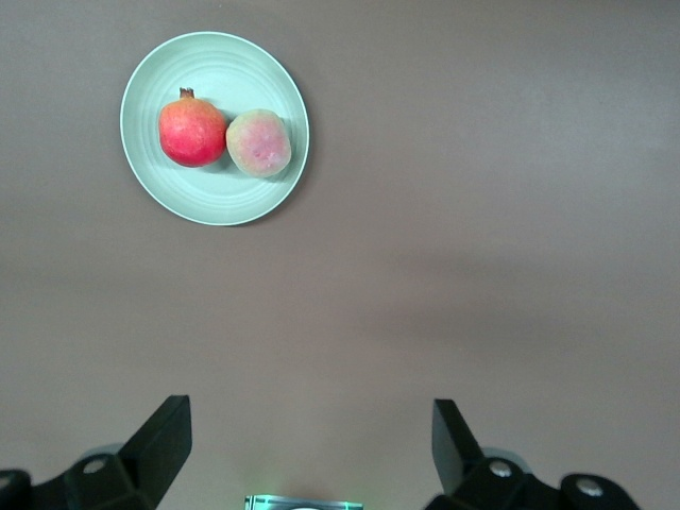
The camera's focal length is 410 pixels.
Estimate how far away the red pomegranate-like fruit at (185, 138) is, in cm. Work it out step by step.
Real span ~ 7.8 cm
Edge pixels: (172, 158), (211, 104)
Span in pixels = sqrt((211 - 172)**2 + (158 - 104)**2) = 67 px
Depth = focal length * real span / span in pixels = 410 * 7.8 / 67 = 47.7 cm
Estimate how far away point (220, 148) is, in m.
0.49
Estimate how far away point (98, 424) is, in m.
0.62
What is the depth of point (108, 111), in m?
0.51
